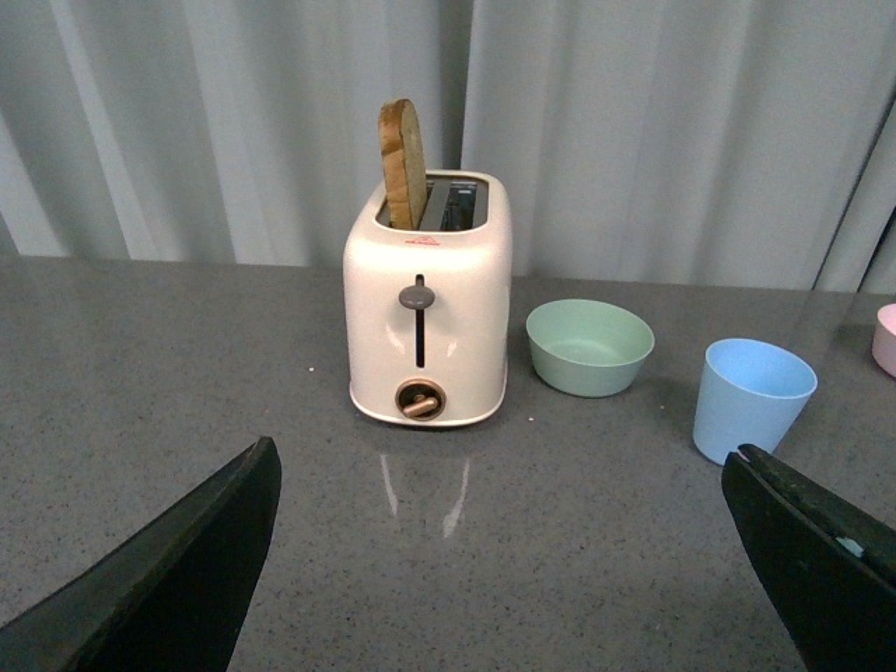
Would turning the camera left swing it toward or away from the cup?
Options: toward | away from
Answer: away from
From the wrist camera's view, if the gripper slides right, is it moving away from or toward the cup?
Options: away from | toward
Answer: toward
